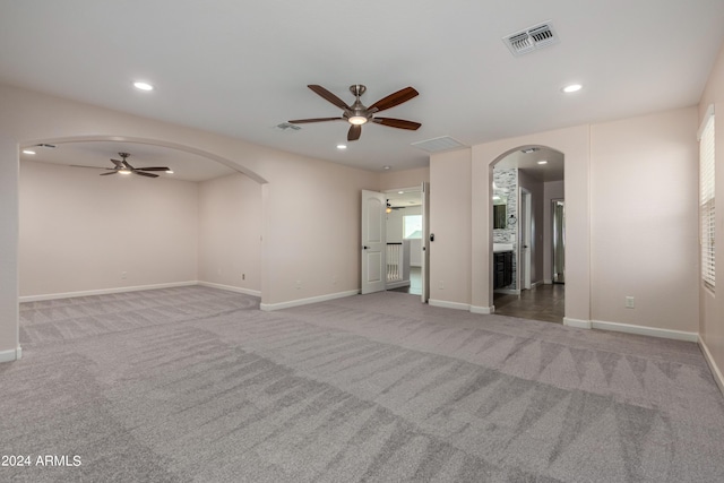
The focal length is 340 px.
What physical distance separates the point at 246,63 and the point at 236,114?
1.26 meters

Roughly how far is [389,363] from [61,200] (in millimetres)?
7416

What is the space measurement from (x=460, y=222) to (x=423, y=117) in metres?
2.12

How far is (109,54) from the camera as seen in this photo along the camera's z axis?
2.73m

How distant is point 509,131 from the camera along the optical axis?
4.64m

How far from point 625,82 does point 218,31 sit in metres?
3.60

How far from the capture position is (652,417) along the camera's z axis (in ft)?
7.05

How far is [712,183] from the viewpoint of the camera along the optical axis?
3.05 metres

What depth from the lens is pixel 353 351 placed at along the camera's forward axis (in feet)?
11.2

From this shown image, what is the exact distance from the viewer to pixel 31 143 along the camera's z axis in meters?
3.33

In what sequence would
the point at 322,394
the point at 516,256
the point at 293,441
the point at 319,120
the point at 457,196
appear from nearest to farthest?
the point at 293,441, the point at 322,394, the point at 319,120, the point at 457,196, the point at 516,256

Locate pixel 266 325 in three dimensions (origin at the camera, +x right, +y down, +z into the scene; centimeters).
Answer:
(-130, 113, 454)

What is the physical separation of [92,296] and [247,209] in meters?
3.50

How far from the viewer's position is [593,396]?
244cm

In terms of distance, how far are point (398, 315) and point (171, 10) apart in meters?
4.34

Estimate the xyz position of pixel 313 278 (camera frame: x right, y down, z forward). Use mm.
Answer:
(-902, 701, 6293)

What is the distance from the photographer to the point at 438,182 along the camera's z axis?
5844 mm

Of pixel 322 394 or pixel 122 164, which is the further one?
pixel 122 164

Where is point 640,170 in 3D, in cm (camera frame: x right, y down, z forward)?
(334, -85, 402)

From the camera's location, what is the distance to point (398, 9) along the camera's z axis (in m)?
2.18

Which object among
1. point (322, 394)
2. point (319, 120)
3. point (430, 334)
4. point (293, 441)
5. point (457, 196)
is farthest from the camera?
point (457, 196)

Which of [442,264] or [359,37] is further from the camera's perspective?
[442,264]

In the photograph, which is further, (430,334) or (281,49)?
(430,334)
